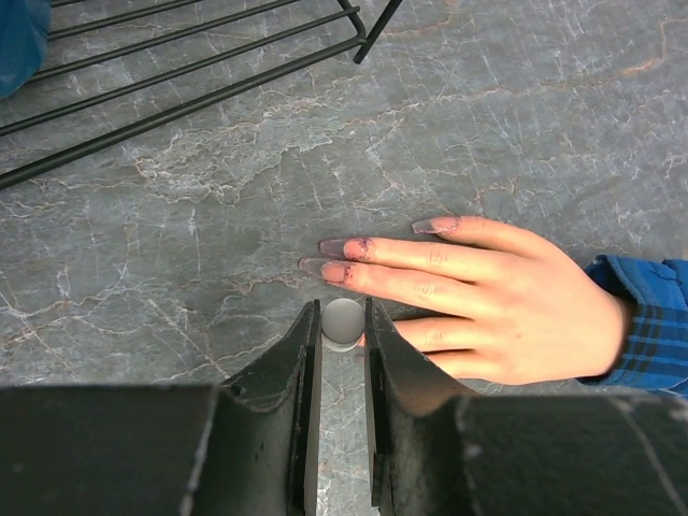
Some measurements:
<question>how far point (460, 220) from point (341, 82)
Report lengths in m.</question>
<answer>~0.103 metres.</answer>
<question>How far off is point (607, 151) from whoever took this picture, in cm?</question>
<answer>~33.0 centimetres.</answer>
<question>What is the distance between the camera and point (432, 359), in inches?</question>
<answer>~8.3 inches.</answer>
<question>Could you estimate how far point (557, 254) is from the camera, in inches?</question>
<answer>~9.3 inches.</answer>
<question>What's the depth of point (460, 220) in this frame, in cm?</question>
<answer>~23.3 centimetres.</answer>
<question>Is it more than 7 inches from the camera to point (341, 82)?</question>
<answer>Yes.</answer>
